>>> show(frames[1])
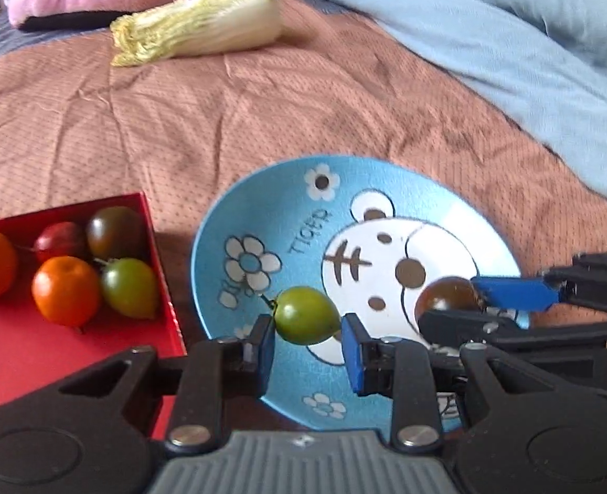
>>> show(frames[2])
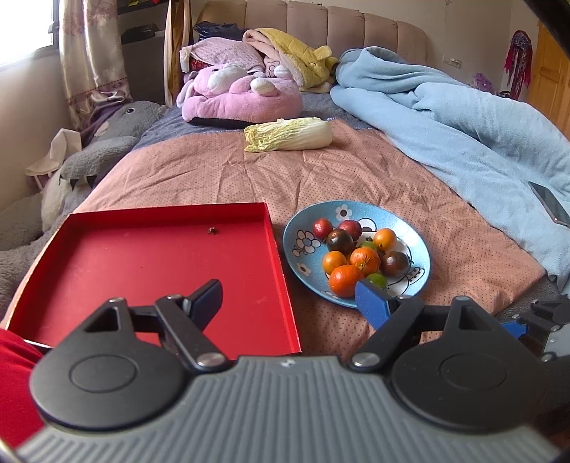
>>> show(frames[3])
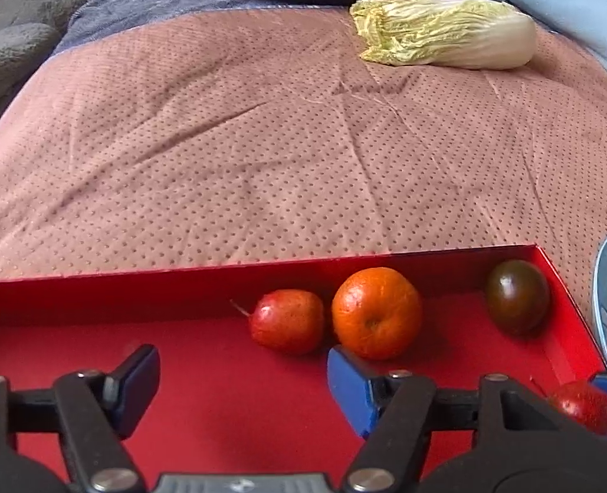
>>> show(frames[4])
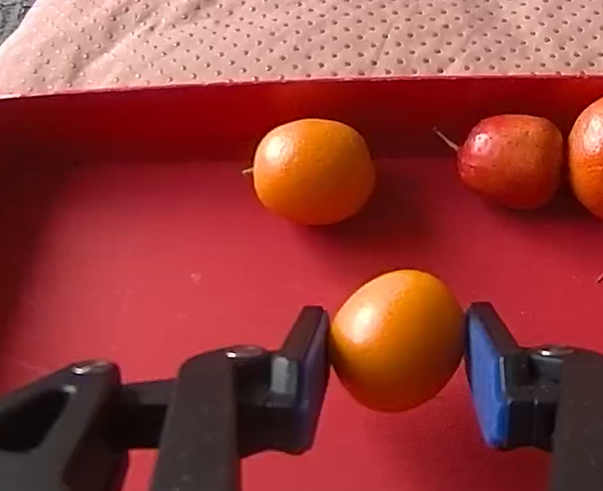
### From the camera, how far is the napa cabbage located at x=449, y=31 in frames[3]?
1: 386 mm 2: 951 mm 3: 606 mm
1: 386 mm

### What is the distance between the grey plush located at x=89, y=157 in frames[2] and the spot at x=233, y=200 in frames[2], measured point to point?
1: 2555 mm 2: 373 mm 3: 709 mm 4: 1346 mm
3: 709 mm

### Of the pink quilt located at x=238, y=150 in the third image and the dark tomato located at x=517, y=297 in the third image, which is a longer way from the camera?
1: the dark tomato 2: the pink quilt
2: the pink quilt

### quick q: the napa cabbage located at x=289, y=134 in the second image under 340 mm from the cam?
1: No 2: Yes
1: No

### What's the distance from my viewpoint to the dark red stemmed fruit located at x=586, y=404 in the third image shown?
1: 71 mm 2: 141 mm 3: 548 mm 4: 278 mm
2: 141 mm

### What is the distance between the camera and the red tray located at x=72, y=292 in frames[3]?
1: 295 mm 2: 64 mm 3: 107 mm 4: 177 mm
4: 177 mm

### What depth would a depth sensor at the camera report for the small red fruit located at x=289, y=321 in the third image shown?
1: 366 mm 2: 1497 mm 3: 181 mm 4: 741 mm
3: 181 mm

